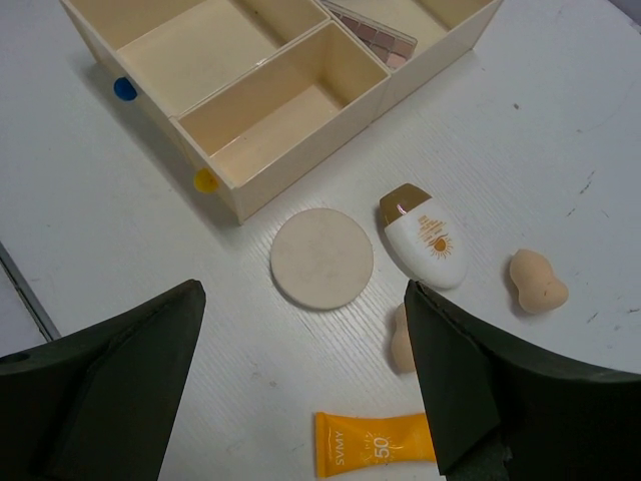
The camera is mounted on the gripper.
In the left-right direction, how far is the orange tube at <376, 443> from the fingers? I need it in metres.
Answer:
Approximately 0.046 m right.
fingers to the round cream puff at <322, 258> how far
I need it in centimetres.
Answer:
Estimated at 18.6 cm.
